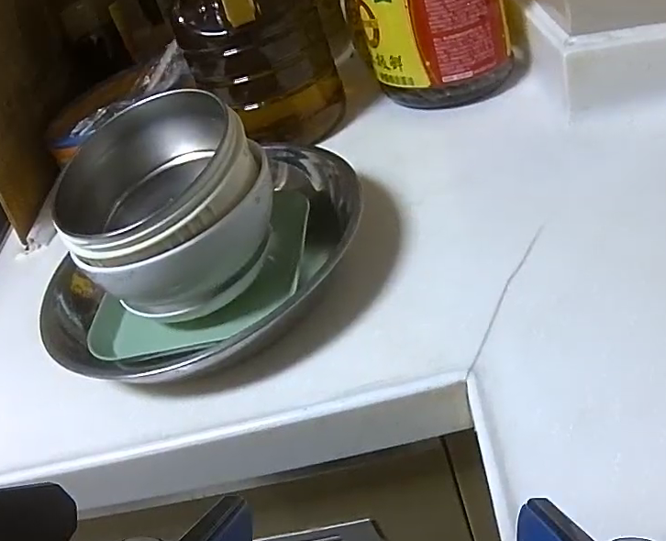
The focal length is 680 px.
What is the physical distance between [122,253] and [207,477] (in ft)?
0.407

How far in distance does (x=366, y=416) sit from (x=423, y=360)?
3.8cm

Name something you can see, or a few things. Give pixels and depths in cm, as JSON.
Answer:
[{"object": "steel bowl", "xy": [158, 182], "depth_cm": 40.2}]

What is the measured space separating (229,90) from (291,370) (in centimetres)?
25.2

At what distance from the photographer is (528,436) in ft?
0.904

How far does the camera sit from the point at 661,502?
0.233 metres

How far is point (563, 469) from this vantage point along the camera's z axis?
0.258m

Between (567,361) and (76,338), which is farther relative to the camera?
(76,338)

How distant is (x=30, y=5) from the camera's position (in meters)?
0.593

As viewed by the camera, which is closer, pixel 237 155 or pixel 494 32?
pixel 237 155

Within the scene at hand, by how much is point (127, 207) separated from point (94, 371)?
10.2cm

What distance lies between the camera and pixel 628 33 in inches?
16.60

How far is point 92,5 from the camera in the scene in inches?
25.52

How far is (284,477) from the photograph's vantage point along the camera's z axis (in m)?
0.374

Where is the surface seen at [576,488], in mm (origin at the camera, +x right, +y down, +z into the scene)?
(96, 85, 250)

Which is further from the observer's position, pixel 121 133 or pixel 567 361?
pixel 121 133

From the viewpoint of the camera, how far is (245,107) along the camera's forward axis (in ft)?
1.678

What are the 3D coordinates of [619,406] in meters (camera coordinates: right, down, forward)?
(0.123, 0.057, 0.273)
